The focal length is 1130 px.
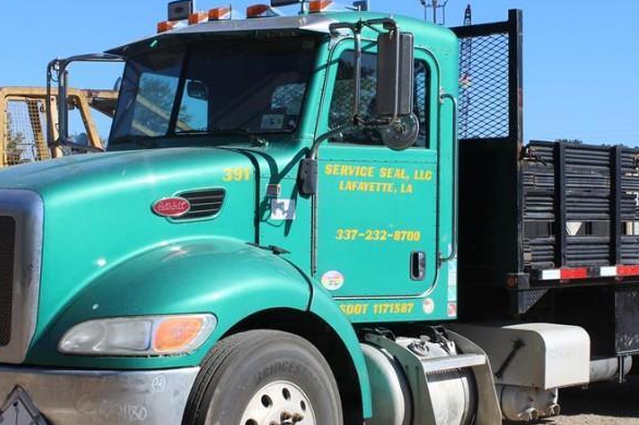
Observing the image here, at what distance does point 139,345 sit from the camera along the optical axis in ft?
16.7

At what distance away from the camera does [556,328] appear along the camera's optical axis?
7.84m

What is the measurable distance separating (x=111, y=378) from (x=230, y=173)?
138cm

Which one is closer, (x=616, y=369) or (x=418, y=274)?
(x=418, y=274)

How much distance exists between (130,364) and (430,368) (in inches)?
83.9

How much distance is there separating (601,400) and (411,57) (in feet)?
19.6

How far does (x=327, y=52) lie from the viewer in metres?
6.43

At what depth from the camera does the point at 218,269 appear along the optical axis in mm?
5431

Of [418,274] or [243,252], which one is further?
[418,274]

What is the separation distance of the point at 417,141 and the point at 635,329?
3054mm

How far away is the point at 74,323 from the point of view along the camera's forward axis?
17.1ft

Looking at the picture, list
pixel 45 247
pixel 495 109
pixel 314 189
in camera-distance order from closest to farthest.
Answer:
pixel 45 247 < pixel 314 189 < pixel 495 109

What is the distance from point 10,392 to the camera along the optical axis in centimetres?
523

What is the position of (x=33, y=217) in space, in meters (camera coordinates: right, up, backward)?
(-1.31, -0.02, -5.29)

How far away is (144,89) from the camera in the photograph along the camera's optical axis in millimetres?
7022

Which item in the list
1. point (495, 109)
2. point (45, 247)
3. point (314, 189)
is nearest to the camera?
point (45, 247)

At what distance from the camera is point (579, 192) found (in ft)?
26.6

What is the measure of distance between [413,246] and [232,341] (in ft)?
5.95

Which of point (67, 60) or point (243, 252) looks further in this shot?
point (67, 60)

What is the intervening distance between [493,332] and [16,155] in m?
7.28

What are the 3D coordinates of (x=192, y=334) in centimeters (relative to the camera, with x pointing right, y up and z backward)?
(-57, -55, -520)

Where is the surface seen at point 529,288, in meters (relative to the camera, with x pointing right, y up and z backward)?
(1.42, -0.52, -7.59)

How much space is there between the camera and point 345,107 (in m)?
6.53
